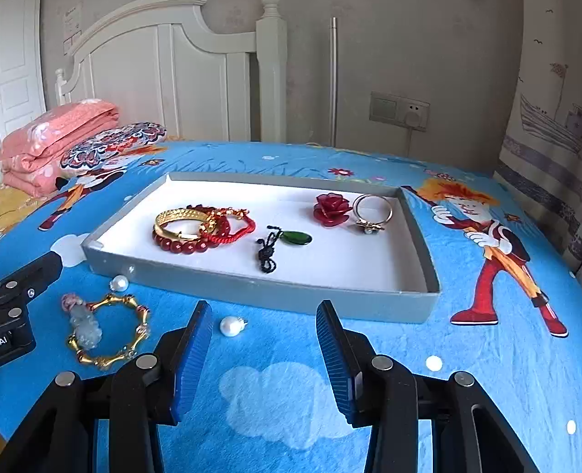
* **the spot at pixel (158, 388) observed depth:** 6.4 centimetres
* **the spot at pixel (314, 379) camera range:** 15.6 centimetres
* **the spot at pixel (117, 287) z-depth:** 20.0 centimetres
* **the spot at pixel (345, 319) depth from viewpoint:** 19.5 centimetres
* **distance from camera to the spot at pixel (49, 159):** 78.0 centimetres
* **depth to the spot at pixel (305, 434):** 12.6 centimetres
* **camera range to the spot at pixel (397, 96):** 71.7 centimetres
* **the spot at pixel (305, 434) distance from the spot at pixel (49, 159):** 123.0 centimetres
